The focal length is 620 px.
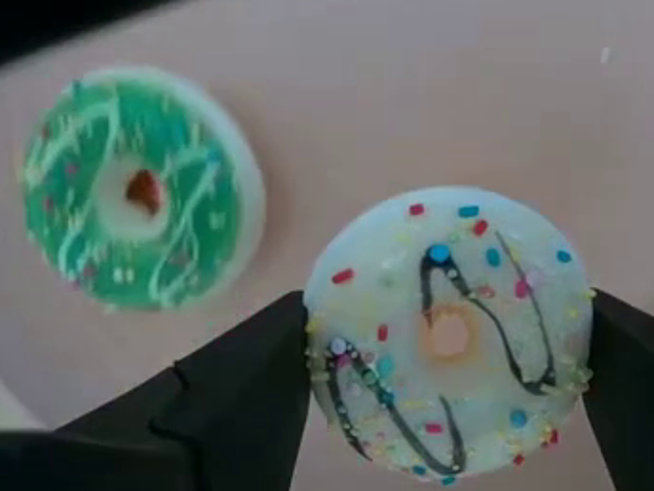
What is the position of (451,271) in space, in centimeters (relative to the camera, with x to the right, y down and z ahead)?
(1.8, 0.4, 9.0)

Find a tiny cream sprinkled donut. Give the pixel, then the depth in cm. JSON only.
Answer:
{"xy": [443, 339], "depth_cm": 9.3}

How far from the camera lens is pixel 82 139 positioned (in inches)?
4.91

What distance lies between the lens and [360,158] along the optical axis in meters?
0.122

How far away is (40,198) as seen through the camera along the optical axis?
133mm

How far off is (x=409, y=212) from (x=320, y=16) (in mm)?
48

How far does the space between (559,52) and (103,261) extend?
0.327ft

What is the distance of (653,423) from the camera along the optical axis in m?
0.076

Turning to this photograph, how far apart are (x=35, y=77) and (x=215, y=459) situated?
108 mm

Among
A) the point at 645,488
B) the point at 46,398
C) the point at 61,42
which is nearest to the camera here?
the point at 645,488

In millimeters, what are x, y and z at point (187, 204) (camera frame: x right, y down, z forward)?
(-27, -8, 123)

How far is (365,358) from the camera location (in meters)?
0.095

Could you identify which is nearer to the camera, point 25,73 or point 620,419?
point 620,419

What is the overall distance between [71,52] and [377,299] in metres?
0.090

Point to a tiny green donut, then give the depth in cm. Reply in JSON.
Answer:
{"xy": [141, 191], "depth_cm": 12.6}

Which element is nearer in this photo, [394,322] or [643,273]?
[394,322]

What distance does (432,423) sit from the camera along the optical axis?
0.097 m

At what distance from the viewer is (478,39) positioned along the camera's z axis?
11.0 centimetres

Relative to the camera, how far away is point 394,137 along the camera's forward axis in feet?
0.390
